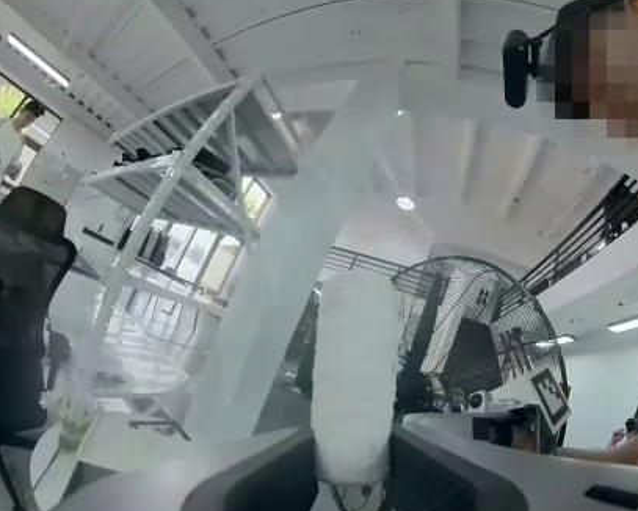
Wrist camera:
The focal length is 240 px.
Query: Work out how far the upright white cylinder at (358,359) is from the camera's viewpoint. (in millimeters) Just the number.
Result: 90
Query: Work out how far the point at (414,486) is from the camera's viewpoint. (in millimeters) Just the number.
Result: 60
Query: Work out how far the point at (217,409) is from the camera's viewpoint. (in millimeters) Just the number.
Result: 785
